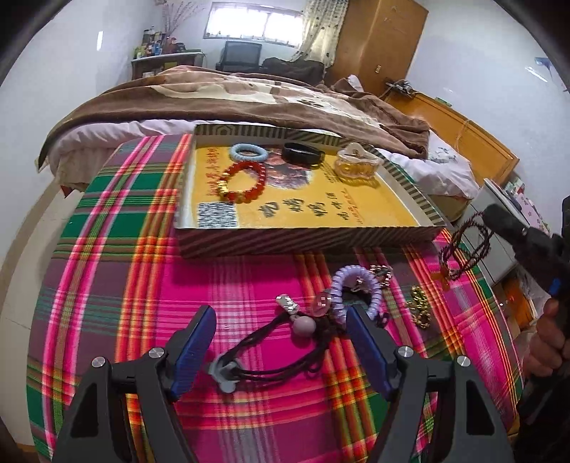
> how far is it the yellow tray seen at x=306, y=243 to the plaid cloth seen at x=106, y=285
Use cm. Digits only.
17.2
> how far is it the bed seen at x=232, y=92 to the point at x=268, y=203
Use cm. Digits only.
83.3
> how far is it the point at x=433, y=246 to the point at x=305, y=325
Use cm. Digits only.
23.8
